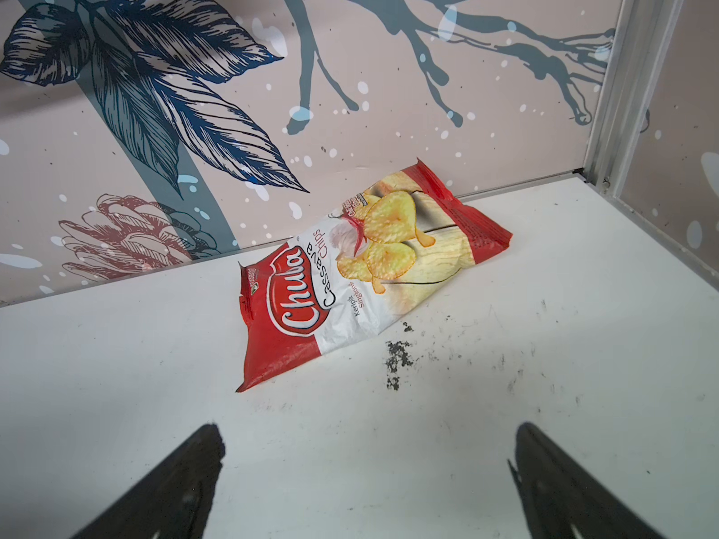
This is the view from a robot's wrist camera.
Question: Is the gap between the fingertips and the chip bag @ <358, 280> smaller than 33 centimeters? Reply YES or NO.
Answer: YES

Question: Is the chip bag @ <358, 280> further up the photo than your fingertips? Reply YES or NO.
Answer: YES

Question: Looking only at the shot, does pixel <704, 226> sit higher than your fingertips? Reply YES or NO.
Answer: YES

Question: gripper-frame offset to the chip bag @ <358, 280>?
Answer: left by 0.6 centimeters, then down by 5.9 centimeters, then forward by 19.7 centimeters

